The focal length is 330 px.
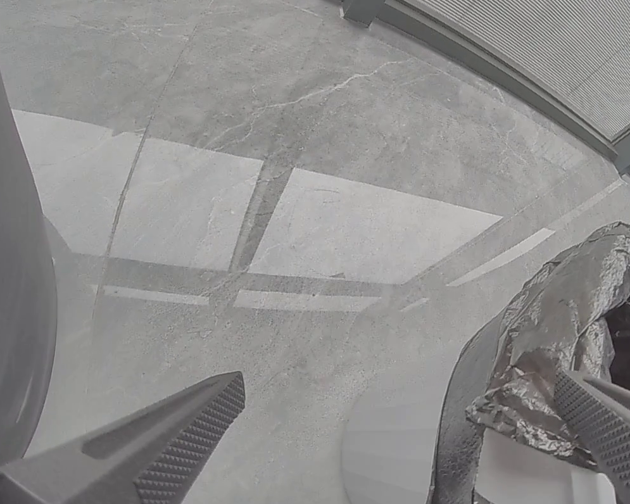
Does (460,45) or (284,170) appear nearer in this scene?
(284,170)

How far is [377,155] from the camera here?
44.8 cm

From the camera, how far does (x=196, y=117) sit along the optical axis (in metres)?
0.360

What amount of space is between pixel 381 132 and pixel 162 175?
31.9cm

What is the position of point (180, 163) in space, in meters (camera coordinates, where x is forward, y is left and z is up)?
(0.331, 0.141, 0.087)

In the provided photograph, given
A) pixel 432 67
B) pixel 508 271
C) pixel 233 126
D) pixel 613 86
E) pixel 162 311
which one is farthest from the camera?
pixel 613 86

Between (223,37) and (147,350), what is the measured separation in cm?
42.9

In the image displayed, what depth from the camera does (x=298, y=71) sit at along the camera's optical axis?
18.24 inches

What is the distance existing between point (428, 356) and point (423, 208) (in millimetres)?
205

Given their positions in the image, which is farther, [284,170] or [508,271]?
[508,271]

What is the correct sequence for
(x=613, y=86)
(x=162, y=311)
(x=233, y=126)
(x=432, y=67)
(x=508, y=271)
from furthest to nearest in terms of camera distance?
(x=613, y=86) → (x=432, y=67) → (x=508, y=271) → (x=233, y=126) → (x=162, y=311)

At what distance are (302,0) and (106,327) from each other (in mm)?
671

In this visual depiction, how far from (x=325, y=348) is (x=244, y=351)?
75 millimetres

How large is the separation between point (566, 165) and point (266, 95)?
87.8 centimetres

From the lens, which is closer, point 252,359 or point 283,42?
point 252,359

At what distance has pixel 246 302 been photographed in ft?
0.986

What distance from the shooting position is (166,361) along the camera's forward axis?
257 mm

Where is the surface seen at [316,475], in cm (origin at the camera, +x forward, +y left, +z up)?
(25.5, 0.7, -18.8)

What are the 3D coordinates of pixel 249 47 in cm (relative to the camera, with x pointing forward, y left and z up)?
(44.6, 11.2, 30.3)

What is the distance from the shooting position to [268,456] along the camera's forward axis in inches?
9.89

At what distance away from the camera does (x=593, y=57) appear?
2.328 feet

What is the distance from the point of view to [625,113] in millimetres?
906

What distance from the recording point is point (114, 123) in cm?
31.7
